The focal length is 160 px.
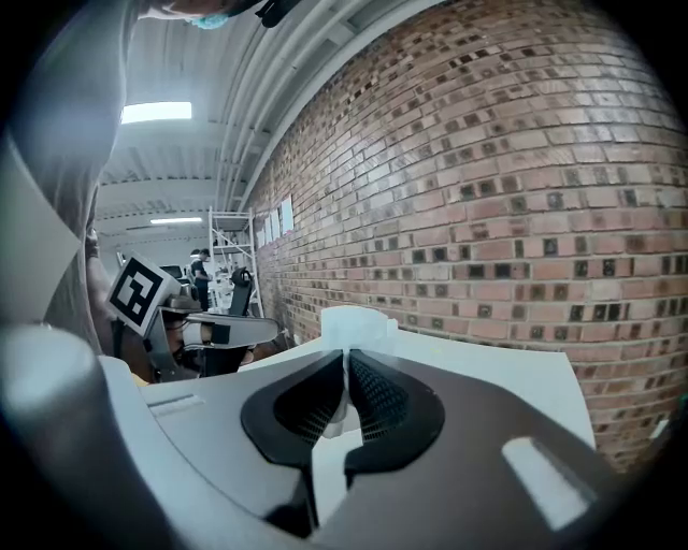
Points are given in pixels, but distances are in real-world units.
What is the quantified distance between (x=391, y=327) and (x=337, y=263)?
75.6 cm

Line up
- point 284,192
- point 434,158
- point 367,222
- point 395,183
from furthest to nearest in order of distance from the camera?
1. point 284,192
2. point 367,222
3. point 395,183
4. point 434,158

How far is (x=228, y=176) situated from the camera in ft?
6.661

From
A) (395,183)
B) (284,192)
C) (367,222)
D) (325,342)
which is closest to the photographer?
(325,342)

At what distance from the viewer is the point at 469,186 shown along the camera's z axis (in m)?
0.381

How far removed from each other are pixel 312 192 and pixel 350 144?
39.3 cm

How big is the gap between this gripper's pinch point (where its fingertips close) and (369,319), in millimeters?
30

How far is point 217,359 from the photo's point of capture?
0.466 feet

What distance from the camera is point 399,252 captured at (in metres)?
0.590

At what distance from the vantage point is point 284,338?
1.697 m

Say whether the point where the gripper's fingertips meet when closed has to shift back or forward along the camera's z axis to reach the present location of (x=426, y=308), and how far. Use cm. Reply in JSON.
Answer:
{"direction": "forward", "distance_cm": 42.5}

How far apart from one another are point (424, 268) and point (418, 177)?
31.7 cm

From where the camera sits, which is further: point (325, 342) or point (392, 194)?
point (392, 194)

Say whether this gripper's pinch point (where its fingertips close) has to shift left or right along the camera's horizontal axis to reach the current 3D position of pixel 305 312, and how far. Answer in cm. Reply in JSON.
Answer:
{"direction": "left", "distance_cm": 29.7}

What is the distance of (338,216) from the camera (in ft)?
2.679

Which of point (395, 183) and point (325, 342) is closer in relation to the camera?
point (325, 342)

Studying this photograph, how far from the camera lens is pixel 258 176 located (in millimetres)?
1936

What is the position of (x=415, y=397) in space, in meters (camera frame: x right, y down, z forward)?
(0.028, 0.052, 0.053)

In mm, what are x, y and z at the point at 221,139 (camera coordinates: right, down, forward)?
(-1505, -1604, 1359)

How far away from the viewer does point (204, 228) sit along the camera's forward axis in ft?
11.815

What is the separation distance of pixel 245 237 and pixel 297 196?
214.5cm

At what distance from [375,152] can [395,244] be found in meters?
0.414

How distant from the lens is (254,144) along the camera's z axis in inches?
64.95

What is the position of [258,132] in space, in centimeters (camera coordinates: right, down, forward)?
(-112.4, -178.6, 157.2)

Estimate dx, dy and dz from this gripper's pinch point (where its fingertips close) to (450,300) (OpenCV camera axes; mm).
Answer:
(347, 44, 359)

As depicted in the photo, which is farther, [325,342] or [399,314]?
[399,314]

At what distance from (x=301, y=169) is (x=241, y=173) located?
2367 mm
